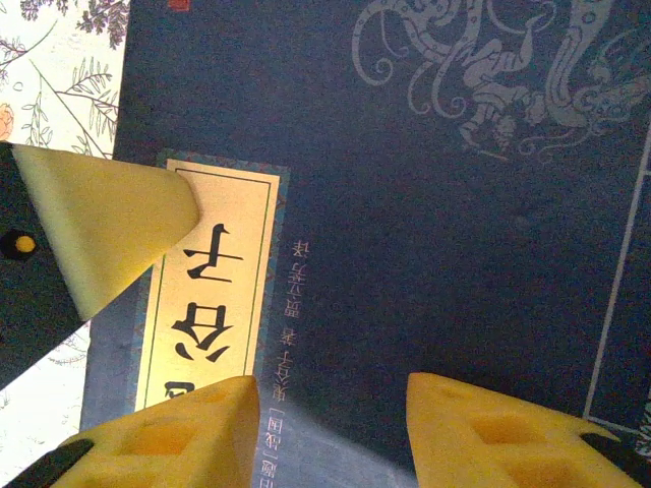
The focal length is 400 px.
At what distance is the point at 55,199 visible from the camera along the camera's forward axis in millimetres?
74

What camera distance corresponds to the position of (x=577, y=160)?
8.0cm

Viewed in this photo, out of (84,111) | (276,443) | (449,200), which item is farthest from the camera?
(84,111)

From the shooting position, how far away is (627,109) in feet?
0.253

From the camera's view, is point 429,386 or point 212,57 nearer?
point 429,386

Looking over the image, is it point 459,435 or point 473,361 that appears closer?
point 459,435

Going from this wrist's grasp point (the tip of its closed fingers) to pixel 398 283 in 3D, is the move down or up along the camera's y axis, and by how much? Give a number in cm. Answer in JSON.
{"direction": "up", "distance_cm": 2.6}

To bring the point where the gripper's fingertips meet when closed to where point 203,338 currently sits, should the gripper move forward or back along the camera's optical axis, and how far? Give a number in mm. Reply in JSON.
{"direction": "forward", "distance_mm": 26}

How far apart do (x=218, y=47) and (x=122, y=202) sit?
0.064m

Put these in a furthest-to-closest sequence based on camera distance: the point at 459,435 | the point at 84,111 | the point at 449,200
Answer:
the point at 84,111, the point at 449,200, the point at 459,435

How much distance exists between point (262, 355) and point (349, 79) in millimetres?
76

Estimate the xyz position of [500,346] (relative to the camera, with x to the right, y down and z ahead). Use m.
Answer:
(0.038, 0.022, 0.086)

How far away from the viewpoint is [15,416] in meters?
0.176

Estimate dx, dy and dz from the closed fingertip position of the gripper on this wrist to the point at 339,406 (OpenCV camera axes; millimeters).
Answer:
(2, 6, 8)

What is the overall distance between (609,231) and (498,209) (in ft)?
0.069

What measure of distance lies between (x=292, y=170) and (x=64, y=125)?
11.6 cm

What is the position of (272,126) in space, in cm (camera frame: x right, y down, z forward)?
(-1.5, -3.1, 10.6)

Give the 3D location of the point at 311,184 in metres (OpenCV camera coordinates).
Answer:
(-0.004, -0.015, 0.101)

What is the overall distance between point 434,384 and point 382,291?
24mm

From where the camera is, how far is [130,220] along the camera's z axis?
8.8cm

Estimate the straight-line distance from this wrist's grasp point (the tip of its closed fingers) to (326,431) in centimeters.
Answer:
1.9

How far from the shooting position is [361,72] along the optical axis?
0.097m

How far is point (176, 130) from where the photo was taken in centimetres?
12.7

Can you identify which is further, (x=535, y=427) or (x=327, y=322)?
(x=327, y=322)

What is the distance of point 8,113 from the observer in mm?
175

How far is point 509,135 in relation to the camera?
0.084 metres

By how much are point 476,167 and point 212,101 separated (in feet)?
0.256
